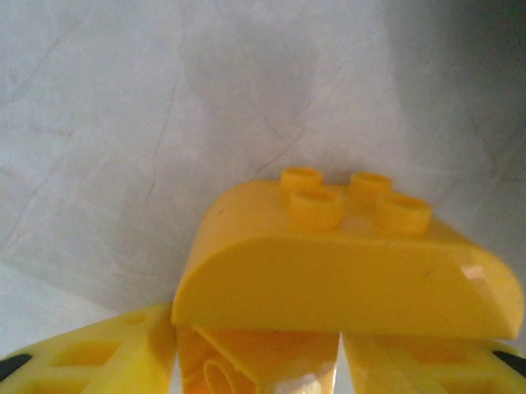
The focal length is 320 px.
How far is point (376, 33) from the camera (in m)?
0.069
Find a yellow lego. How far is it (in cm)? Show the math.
Location: (294, 254)
Endpoints: (193, 245), (497, 257)
Apparent size = √((497 - 193)² + (257 - 245)²) = 304 px
Real size ≈ 5.5 cm
Depth = focal length × real size / apparent size = 320 × 5.5 / 304 = 5.8 cm
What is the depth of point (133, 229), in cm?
8.3
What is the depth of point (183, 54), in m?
0.069
